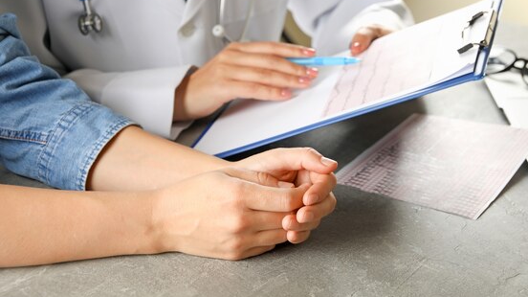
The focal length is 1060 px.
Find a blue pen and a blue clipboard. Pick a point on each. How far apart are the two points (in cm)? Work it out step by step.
Blue pen: at (323, 60), depth ≈ 108.7 cm
Blue clipboard: at (255, 125), depth ≈ 102.9 cm
Offset across the image ≈ 9.5 cm
Depth offset = 108.7 - 102.9 = 5.8 cm
Straight-line distance = √(offset across the image² + depth offset²) = √(9.5² + 5.8²) = 11.1 cm
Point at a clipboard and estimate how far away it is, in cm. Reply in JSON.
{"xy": [367, 79], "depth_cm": 102.0}
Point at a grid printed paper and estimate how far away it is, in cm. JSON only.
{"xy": [442, 164], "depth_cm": 100.8}
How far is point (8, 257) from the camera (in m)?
0.857
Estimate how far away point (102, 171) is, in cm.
95.4
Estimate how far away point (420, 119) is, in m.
1.109
